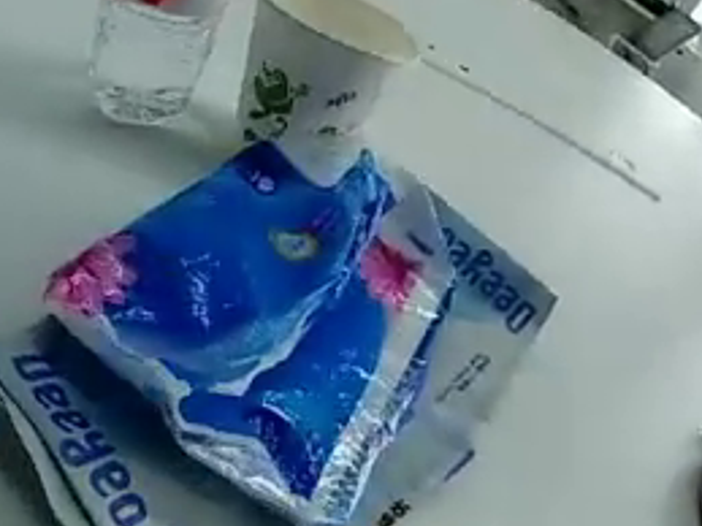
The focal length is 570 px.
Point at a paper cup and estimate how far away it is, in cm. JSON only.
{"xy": [326, 50], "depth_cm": 20.1}
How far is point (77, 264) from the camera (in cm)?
15.5
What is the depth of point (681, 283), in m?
0.392
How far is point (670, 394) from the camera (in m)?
0.295
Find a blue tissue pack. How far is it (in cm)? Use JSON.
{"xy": [272, 307], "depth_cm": 16.4}
